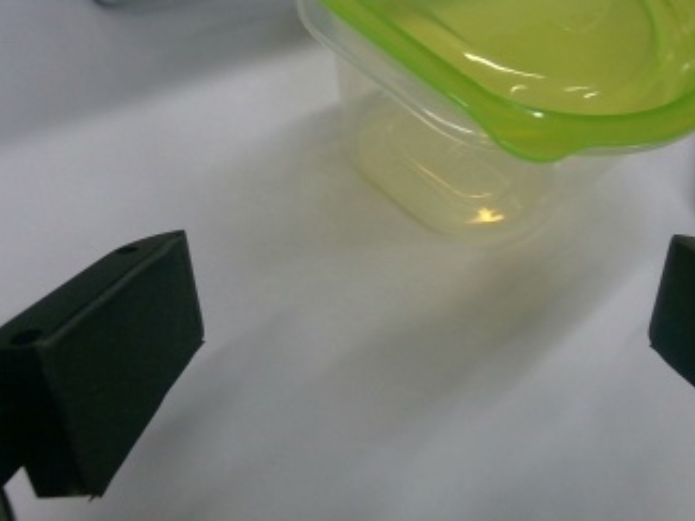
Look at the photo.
the spot at [370, 365] camera distance ... 12 cm.
the spot at [352, 452] camera distance ... 11 cm.
the spot at [172, 454] camera distance ... 11 cm.
the spot at [607, 255] camera distance ... 14 cm.
the spot at [526, 352] camera distance ... 13 cm.
